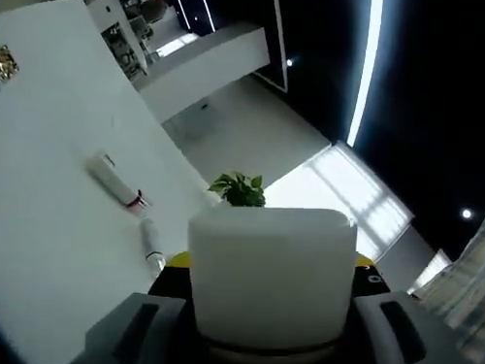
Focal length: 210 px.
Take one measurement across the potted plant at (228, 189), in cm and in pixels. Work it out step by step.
Physical size: about 36.0 cm
Endpoints: (209, 189), (262, 189)
Apparent size = 262 - 209 = 53 px
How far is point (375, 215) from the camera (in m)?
2.40
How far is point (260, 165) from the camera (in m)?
2.96
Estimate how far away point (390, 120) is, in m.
2.14
